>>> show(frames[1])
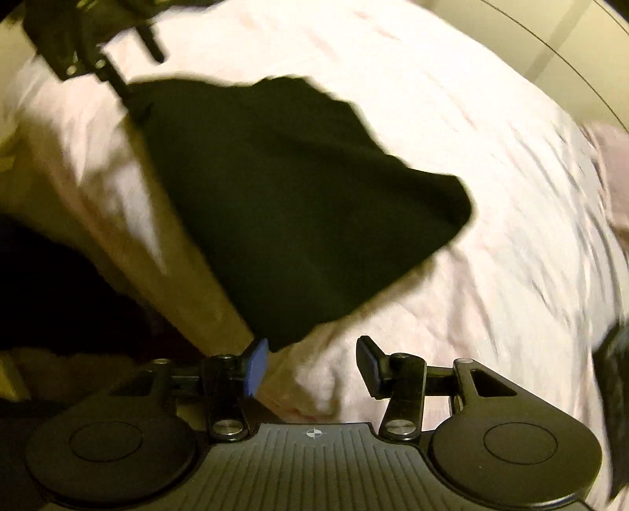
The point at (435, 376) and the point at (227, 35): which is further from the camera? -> The point at (227, 35)
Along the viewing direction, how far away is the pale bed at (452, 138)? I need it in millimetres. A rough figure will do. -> 396 mm
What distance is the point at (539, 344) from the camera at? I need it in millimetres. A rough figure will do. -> 284 mm
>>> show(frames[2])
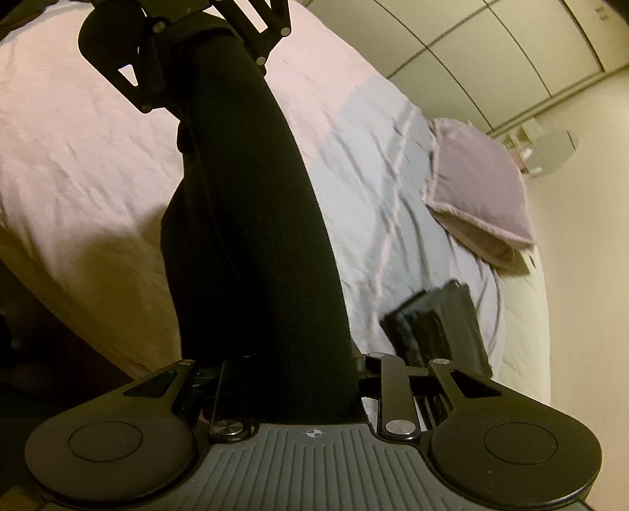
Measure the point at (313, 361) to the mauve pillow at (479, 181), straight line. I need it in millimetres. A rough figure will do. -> 1126 mm
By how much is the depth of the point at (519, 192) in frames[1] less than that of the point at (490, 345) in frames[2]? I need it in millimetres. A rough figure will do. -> 368 mm
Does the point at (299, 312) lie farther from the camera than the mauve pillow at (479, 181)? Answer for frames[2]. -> No
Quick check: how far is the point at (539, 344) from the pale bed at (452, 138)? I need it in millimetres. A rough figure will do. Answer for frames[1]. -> 332 mm
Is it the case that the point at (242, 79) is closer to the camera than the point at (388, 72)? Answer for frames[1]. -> Yes
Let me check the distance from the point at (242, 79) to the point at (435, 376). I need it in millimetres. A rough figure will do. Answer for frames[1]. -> 439 mm
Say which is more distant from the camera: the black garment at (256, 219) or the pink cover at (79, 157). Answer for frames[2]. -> The pink cover
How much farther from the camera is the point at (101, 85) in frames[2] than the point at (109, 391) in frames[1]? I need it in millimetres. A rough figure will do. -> 293 mm
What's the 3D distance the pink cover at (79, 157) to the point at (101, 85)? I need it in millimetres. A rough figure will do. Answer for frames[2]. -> 189 mm
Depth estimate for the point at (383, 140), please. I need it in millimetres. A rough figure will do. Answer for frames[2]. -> 917 mm
